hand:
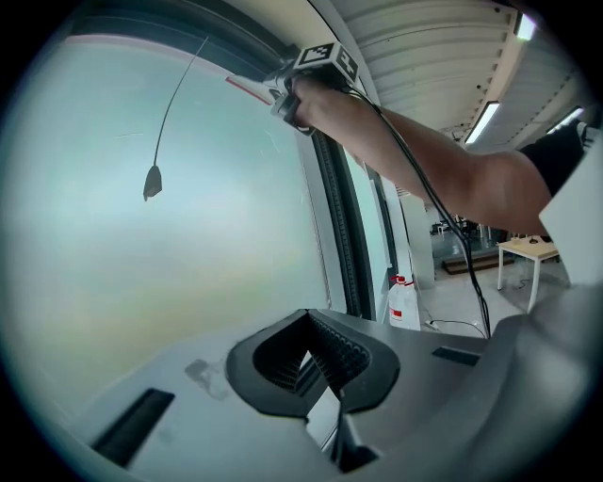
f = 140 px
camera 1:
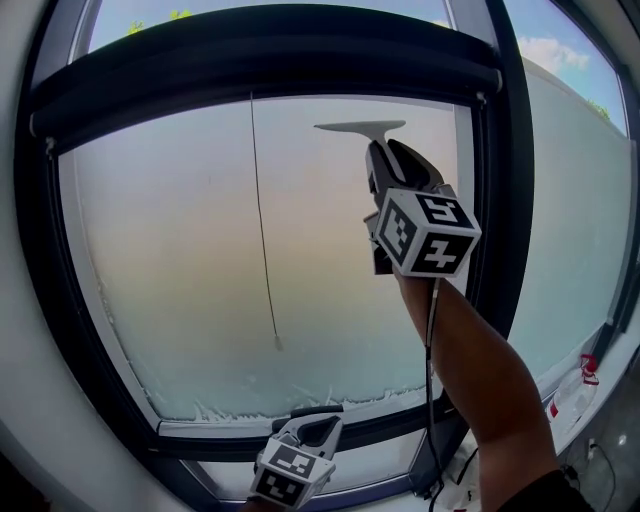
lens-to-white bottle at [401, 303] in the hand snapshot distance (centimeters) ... 103.3
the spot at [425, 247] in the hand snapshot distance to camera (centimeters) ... 219.2
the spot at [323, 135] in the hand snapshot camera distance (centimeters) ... 41.4
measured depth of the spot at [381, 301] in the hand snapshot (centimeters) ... 123.6
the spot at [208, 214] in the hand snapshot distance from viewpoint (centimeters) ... 19.5
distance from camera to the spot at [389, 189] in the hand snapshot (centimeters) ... 250.3
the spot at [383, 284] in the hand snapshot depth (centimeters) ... 142.3
